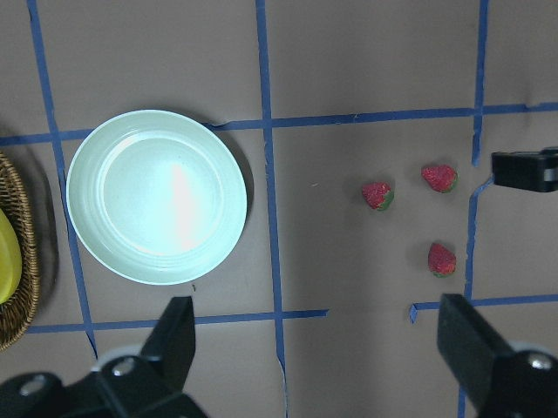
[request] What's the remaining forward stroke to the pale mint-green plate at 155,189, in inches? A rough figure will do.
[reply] 12
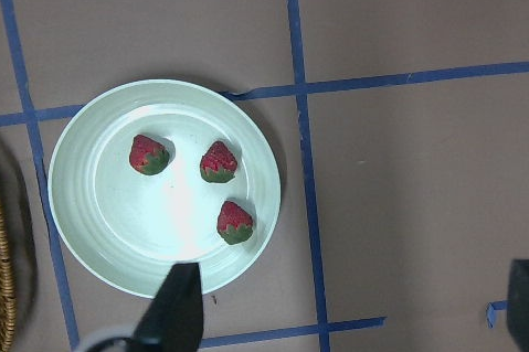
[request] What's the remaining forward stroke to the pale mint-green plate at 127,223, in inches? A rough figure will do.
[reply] 12
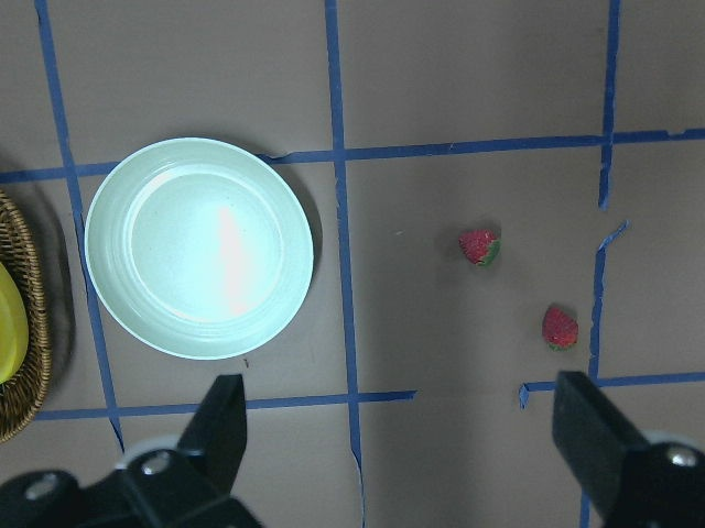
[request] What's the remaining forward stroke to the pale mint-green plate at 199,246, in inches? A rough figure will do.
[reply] 12
